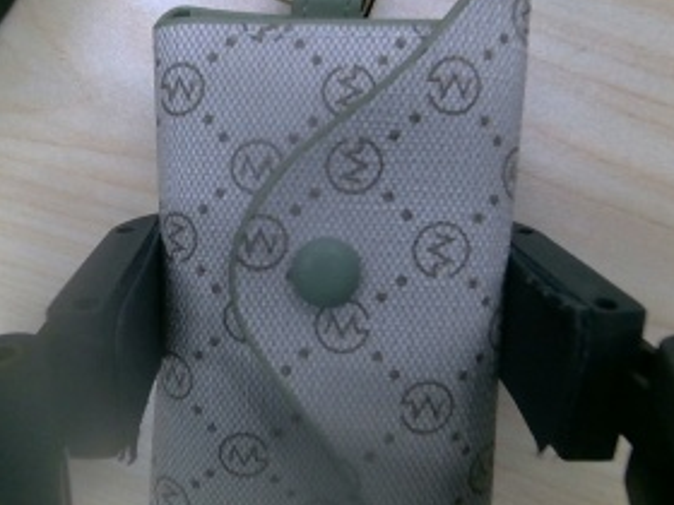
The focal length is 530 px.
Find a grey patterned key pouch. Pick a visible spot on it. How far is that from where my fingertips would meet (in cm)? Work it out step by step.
Where the fingertips would meet: pixel (312, 248), depth: about 11.2 cm
Grey patterned key pouch: pixel (340, 119), depth: about 7.5 cm
Ahead = object depth - fingertip depth = 7.5 - 11.2 = -3.7 cm
Right of the fingertips: about 0.1 cm
Down from the fingertips: about -2.1 cm
Straight-line distance = sqrt(ahead^2 + right^2 + down^2) = sqrt((-3.7)^2 + 0.1^2 + (-2.1)^2) = 4.3 cm
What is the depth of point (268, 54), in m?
0.07
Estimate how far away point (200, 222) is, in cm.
8.0
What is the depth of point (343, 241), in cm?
7.7
